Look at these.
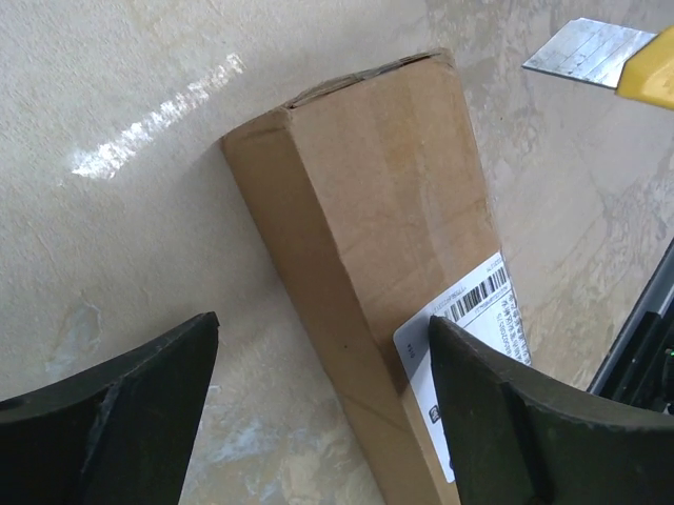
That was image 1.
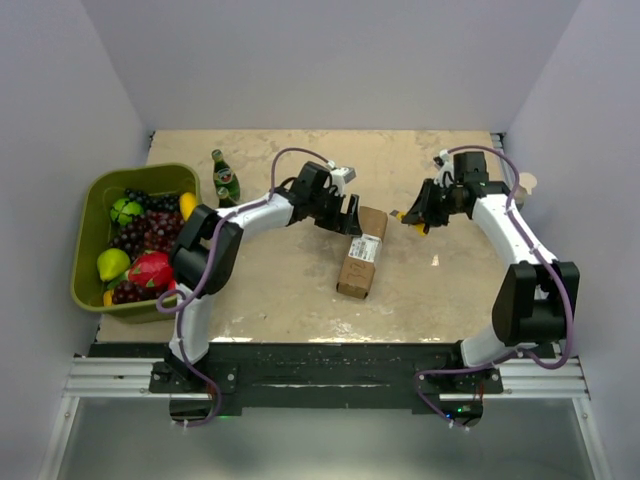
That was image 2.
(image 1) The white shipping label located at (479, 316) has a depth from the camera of 168 mm.
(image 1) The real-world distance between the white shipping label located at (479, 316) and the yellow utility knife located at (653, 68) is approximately 101 mm.
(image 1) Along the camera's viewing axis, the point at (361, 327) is 141 mm out.
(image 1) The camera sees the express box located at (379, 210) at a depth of 134 mm.
